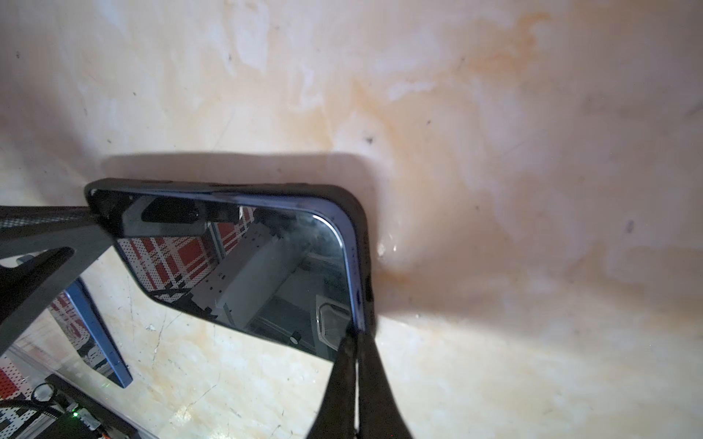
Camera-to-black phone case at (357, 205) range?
0.080 meters.
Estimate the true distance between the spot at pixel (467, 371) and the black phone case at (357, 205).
approx 0.075 meters
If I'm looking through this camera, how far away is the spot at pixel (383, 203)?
Estimated at 0.078 meters.
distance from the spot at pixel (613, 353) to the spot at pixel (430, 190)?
Somewhere around 0.071 meters.
